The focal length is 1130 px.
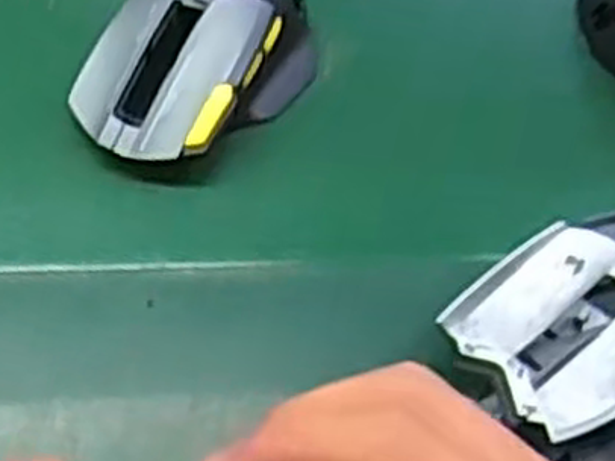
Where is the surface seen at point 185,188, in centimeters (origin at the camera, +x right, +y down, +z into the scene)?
(-4.8, -1.6, 44.0)

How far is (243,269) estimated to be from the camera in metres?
0.418

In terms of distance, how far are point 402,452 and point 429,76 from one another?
261 millimetres

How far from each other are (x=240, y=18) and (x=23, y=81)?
9.4cm

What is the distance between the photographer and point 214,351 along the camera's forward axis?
1.293 ft

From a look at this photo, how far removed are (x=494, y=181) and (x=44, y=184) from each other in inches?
6.77

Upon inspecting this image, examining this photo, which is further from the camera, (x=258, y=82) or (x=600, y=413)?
(x=258, y=82)

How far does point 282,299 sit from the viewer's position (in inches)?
16.01

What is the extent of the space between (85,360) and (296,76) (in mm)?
147

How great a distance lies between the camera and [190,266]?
417 millimetres

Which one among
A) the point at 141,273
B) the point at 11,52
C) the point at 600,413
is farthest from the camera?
the point at 11,52

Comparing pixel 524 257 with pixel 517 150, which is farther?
pixel 517 150

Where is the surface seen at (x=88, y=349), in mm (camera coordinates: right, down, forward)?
(-77, 42, 393)

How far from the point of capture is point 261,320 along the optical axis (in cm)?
40.1

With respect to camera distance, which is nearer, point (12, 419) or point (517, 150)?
point (12, 419)

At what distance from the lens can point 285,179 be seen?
1.448 feet

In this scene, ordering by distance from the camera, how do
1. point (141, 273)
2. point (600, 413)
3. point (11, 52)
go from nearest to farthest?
1. point (600, 413)
2. point (141, 273)
3. point (11, 52)

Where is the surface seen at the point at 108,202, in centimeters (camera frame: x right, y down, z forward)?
(-7.7, -1.1, 43.4)

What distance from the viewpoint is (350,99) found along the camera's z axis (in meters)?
0.457

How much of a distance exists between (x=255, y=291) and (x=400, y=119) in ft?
0.314

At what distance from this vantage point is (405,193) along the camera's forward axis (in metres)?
0.435

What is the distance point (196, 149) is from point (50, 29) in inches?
3.81

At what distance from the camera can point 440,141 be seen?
1.458ft
